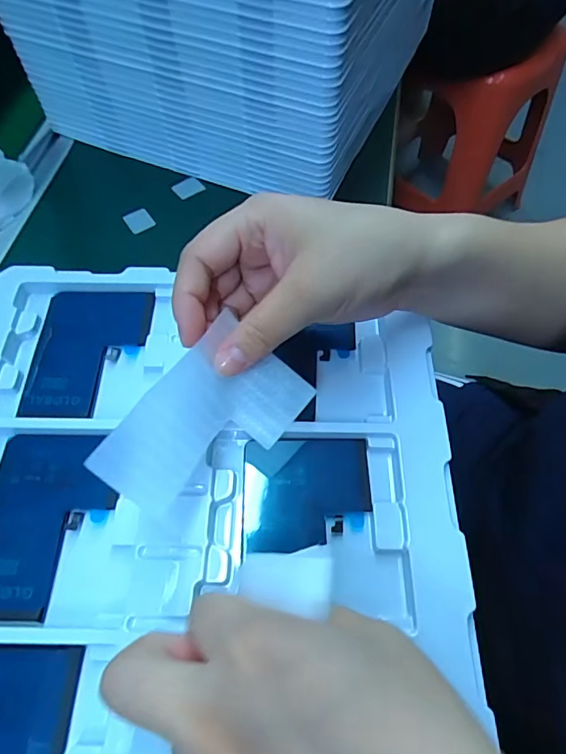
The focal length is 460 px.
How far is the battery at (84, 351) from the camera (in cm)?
27.9
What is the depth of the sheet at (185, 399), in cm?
21.3
